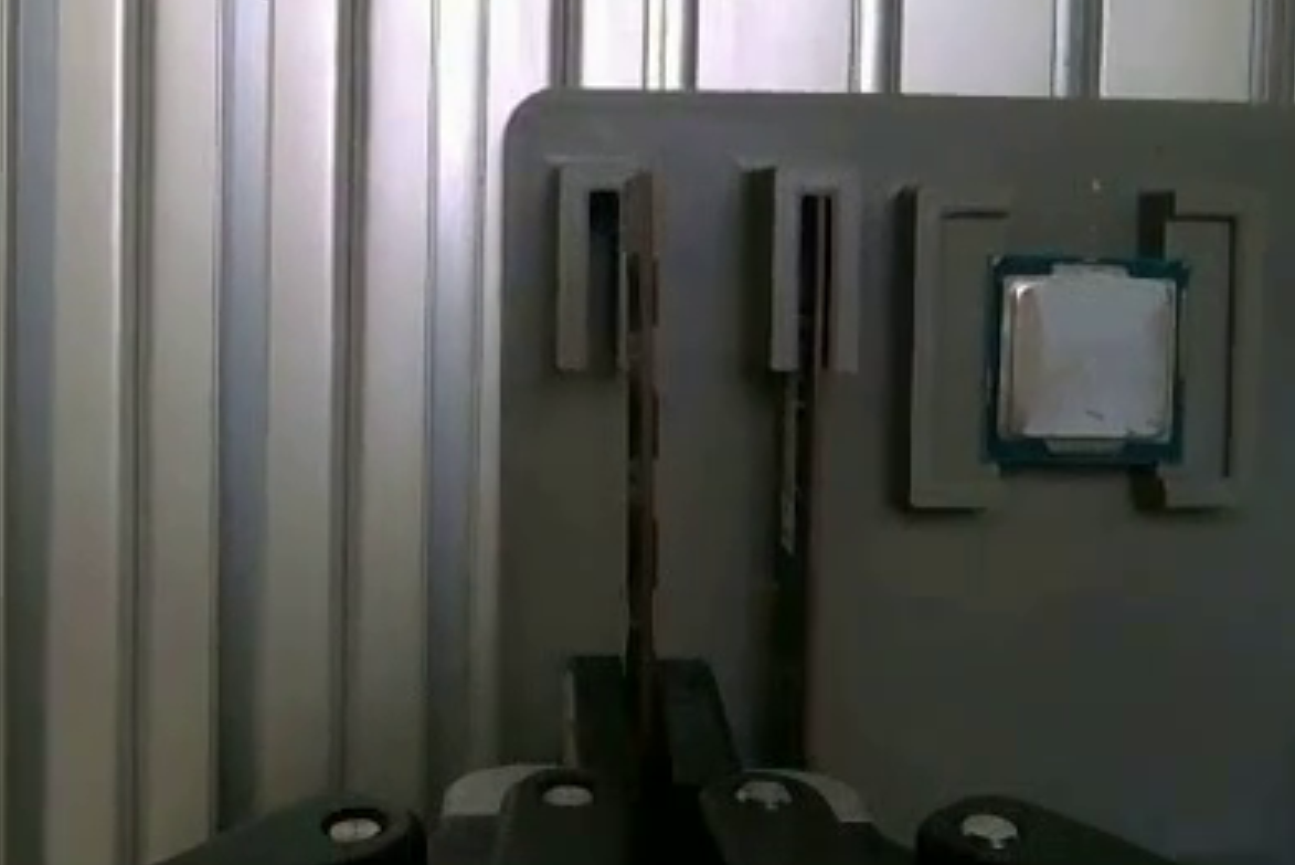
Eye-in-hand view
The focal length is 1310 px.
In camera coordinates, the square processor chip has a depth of 23.2 cm.
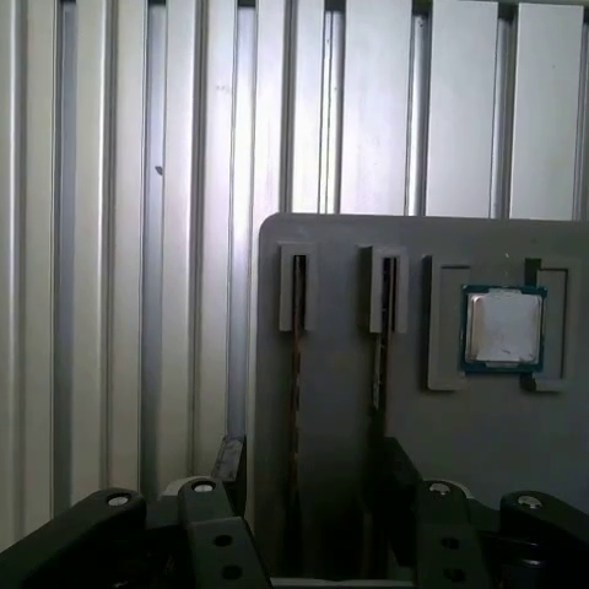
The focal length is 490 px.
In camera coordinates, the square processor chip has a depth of 20.4 cm.
